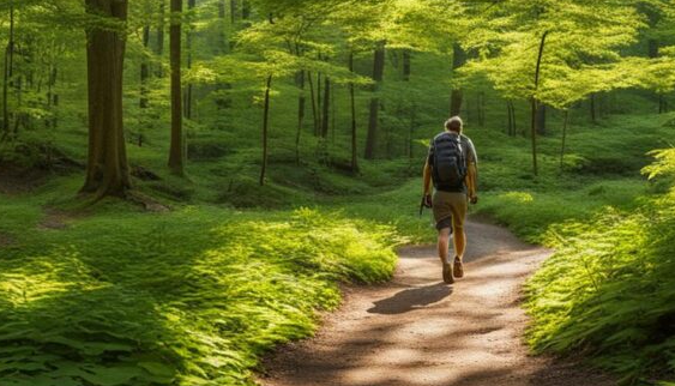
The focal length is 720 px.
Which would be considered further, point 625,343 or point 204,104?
point 204,104

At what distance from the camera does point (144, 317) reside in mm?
5416

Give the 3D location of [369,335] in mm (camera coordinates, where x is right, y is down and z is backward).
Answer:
(315, 1339, -6804)

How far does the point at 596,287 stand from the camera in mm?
6097

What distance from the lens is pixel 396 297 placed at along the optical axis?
8511mm

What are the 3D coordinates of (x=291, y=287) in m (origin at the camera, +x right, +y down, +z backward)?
(-0.47, 0.99, -7.65)

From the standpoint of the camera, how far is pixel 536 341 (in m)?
5.89

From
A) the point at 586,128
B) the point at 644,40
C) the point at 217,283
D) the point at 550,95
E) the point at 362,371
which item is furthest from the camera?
the point at 644,40

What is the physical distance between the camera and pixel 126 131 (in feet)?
90.1

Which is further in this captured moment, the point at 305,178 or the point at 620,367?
the point at 305,178

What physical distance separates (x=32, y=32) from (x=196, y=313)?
56.4ft

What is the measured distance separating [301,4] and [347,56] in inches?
1123

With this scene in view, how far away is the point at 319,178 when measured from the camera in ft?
88.7

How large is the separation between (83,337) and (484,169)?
2055cm

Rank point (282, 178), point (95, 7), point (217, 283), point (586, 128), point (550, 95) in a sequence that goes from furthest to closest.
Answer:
point (586, 128) > point (282, 178) > point (550, 95) > point (95, 7) > point (217, 283)

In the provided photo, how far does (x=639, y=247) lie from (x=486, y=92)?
109 feet

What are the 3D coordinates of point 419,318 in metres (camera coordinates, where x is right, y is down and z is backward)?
(0.85, 1.29, -7.40)

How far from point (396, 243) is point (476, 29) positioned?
29.5 ft

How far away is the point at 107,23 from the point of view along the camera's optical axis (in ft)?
45.7

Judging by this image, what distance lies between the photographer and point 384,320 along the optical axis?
7338 mm

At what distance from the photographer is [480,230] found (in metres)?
15.1

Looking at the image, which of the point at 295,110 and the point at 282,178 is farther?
the point at 295,110

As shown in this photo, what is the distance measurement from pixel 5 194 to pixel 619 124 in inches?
1075
